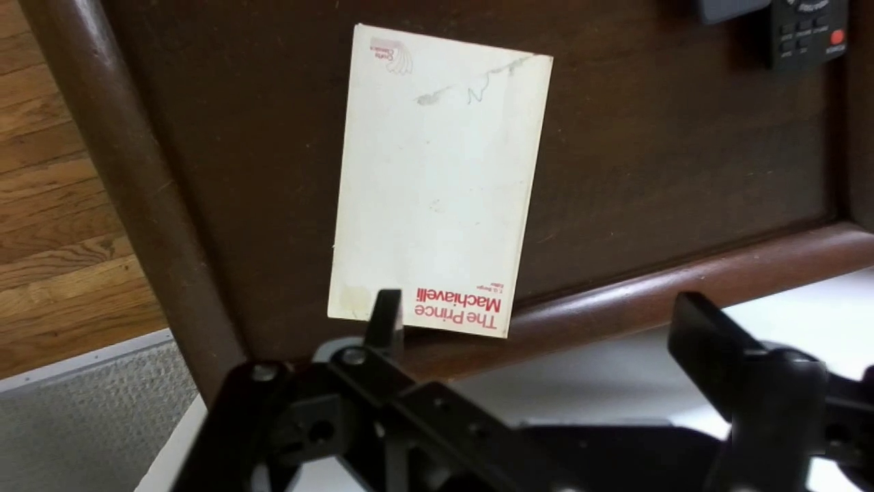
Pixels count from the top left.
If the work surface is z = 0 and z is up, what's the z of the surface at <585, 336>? Approx. 1.0 inches
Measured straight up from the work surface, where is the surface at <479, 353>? Approx. 1.0 inches
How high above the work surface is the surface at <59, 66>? Approx. 1.1 inches
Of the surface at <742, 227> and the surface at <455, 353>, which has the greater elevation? The surface at <455, 353>
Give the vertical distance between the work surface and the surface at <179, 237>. Approx. 0.7 inches
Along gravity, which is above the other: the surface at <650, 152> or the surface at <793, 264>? The surface at <793, 264>
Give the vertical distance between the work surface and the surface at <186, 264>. Approx. 0.8 inches
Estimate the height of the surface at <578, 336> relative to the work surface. Approx. 1.0 inches
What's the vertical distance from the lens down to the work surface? Approx. 13.4 inches
